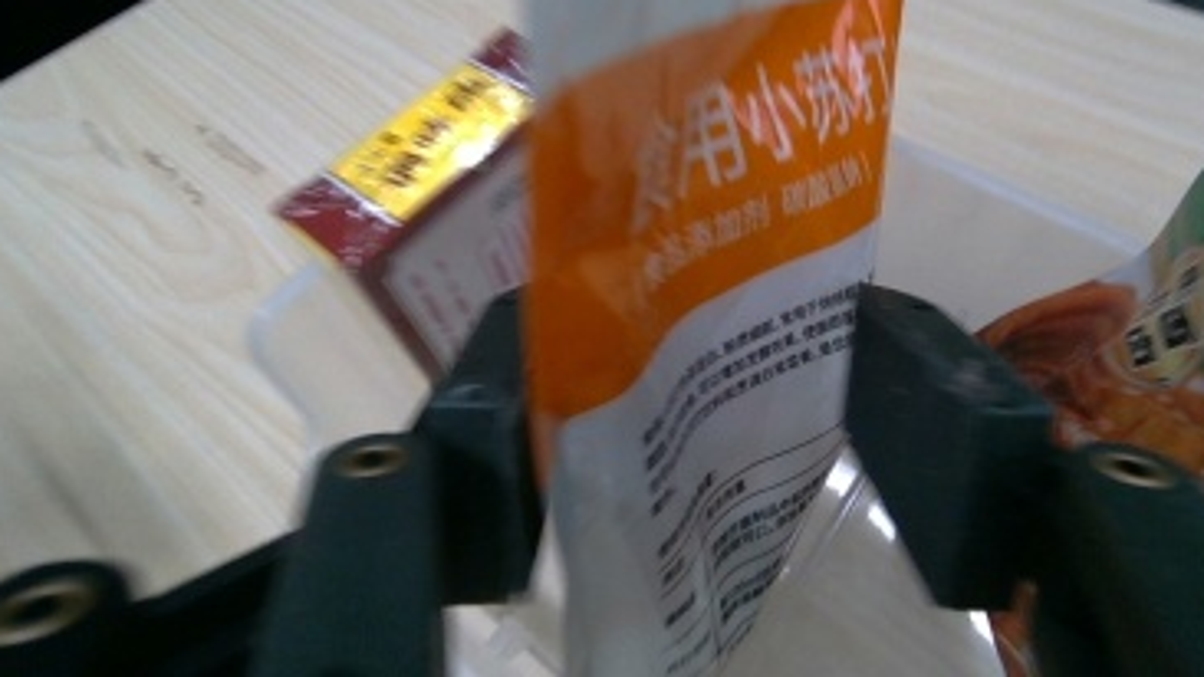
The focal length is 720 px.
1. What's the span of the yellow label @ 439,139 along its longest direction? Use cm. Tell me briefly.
The physical length of the yellow label @ 439,139 comes to roughly 3.5 cm.
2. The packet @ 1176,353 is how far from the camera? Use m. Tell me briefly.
From the lens, the packet @ 1176,353 is about 0.111 m away.
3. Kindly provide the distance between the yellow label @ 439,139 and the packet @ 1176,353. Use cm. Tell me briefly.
A straight line from the yellow label @ 439,139 to the packet @ 1176,353 would be 12.8 cm long.
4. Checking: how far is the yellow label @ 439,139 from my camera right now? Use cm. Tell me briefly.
The yellow label @ 439,139 appears at a camera distance of 13.2 cm.
